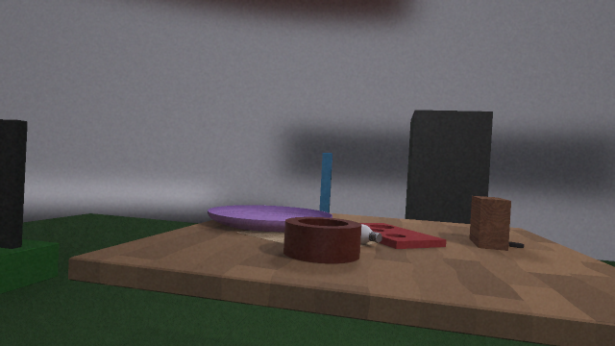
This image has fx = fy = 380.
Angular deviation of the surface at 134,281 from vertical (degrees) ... 0
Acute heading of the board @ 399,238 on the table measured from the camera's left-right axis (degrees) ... 67
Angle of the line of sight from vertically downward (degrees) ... 89
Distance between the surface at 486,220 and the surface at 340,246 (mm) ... 329
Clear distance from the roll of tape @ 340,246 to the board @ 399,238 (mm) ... 88
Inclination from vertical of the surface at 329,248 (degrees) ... 0
